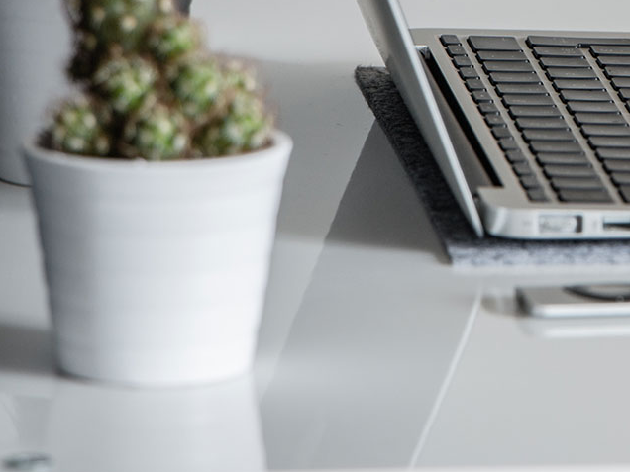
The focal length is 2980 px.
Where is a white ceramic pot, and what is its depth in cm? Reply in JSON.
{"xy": [156, 262], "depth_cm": 72.1}
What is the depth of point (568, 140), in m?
0.859
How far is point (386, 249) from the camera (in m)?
0.825
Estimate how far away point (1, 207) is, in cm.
85.5
